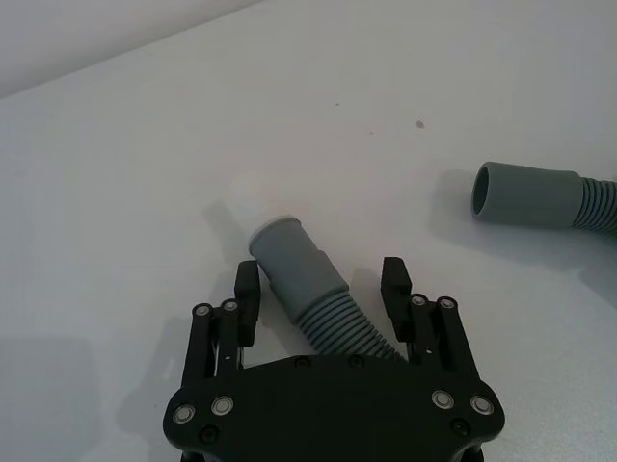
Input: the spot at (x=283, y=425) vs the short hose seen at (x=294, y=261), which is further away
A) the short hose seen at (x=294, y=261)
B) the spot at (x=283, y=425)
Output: A)
